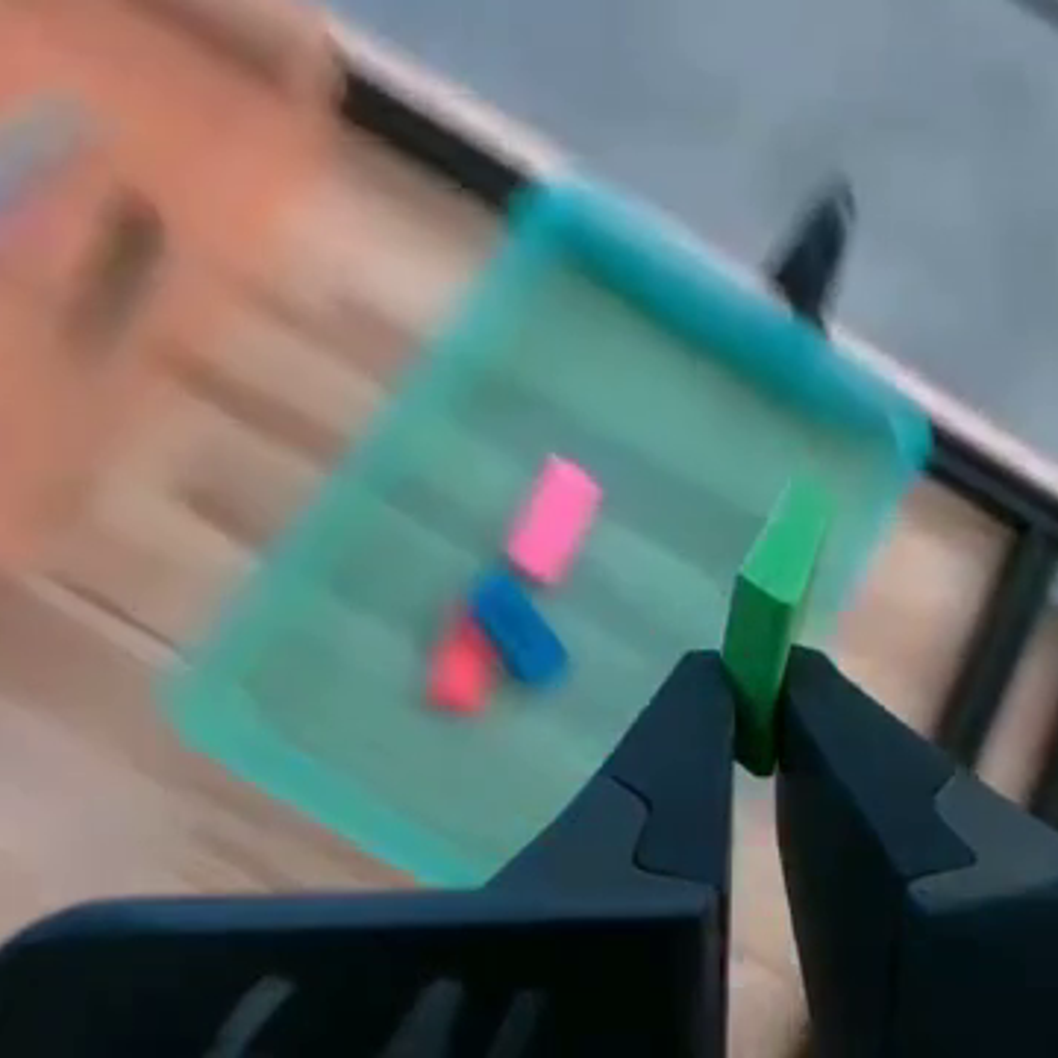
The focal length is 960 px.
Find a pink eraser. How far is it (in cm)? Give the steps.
Location: (562, 509)
Edges: (526, 575), (580, 467)
Size in the image = √((580 - 526)² + (575 - 467)²) = 121 px
True size ≈ 5.3 cm
Distance from the camera = focal length · true size / size in the image = 960 · 5.3 / 121 = 42.0 cm
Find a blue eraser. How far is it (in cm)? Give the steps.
Location: (509, 618)
Edges: (482, 577), (550, 679)
Size in the image = √((550 - 482)² + (679 - 577)²) = 123 px
True size ≈ 5.1 cm
Distance from the camera = focal length · true size / size in the image = 960 · 5.1 / 123 = 39.8 cm
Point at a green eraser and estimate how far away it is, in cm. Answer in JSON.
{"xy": [783, 556], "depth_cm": 9.9}
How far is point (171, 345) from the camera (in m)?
0.395
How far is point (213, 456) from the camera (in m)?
0.390
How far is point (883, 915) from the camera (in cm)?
6.4
